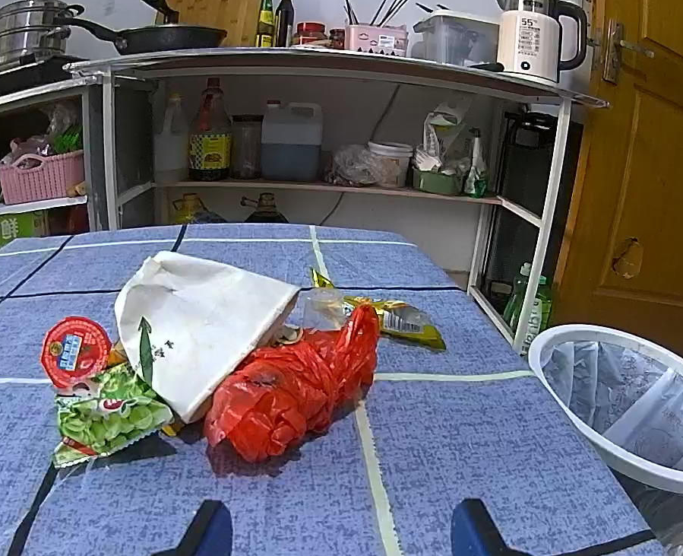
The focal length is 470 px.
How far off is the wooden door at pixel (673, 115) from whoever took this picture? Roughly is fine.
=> Roughly 103cm from the viewpoint.
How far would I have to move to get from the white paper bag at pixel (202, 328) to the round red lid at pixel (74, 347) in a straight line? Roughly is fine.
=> They're about 10cm apart.
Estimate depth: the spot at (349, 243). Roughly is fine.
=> 58cm from the camera.
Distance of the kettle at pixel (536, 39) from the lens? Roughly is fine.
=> Somewhere near 88cm.
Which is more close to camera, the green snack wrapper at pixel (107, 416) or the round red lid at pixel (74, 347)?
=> The green snack wrapper, I think.
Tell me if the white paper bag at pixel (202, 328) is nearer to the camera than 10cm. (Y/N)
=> N
